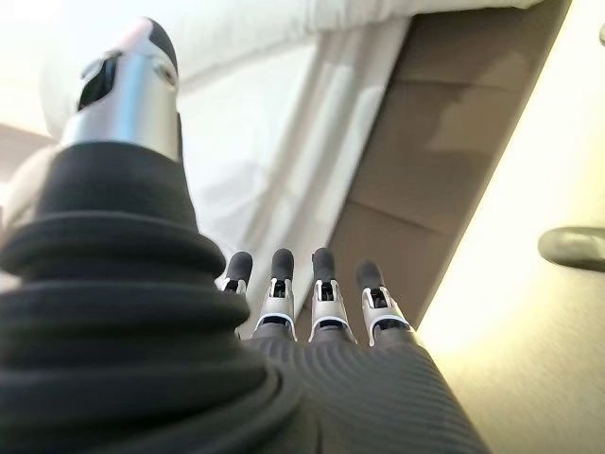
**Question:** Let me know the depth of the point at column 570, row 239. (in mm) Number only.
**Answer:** 436

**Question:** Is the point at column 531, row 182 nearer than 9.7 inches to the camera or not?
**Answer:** No

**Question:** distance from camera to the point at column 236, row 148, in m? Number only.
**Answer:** 0.446

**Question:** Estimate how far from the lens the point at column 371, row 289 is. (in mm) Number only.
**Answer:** 166

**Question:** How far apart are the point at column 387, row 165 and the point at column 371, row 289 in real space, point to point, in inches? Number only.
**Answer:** 12.9

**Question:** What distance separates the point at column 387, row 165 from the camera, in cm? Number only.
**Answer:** 45.4

